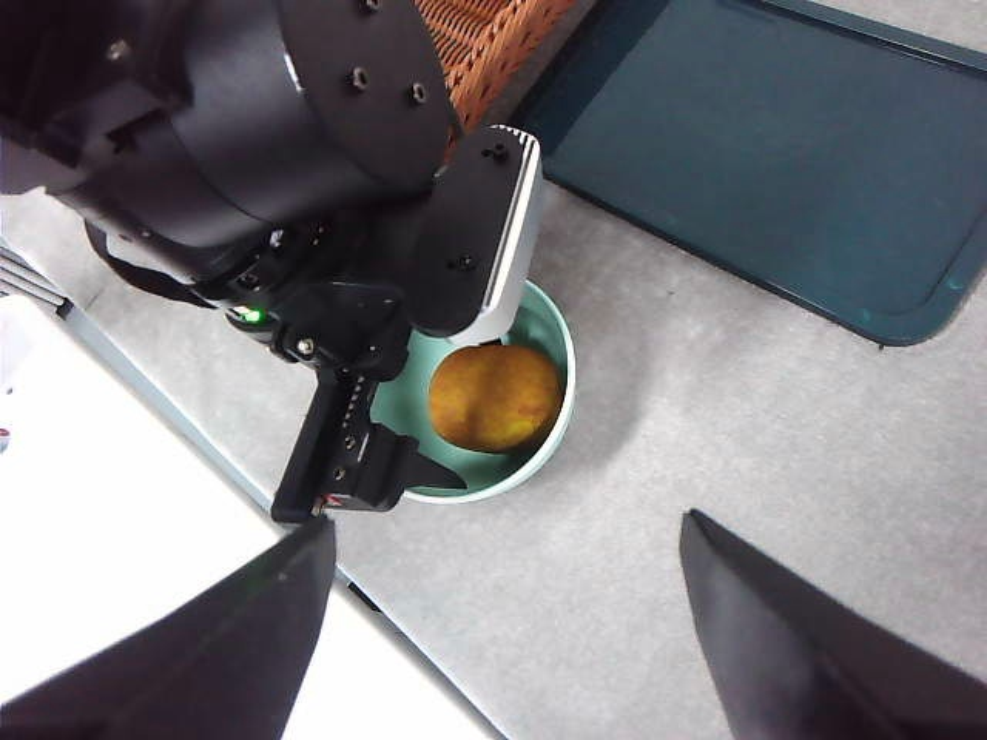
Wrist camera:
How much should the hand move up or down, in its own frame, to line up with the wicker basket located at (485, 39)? Up: 10.2 cm.
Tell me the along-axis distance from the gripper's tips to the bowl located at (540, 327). ~23.3 cm.
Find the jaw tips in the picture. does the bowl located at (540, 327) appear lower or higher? Higher.
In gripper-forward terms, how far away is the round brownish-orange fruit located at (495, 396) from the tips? ~20.1 cm.
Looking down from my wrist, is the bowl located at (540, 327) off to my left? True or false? False.
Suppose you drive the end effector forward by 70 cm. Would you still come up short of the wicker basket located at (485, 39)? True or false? False.
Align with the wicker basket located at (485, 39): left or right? Left.
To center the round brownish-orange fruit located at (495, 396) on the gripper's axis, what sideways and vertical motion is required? Left: 0.5 cm; down: 6.1 cm.
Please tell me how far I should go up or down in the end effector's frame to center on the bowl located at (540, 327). Down: 3.7 cm.
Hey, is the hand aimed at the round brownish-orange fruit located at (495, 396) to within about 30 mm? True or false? False.
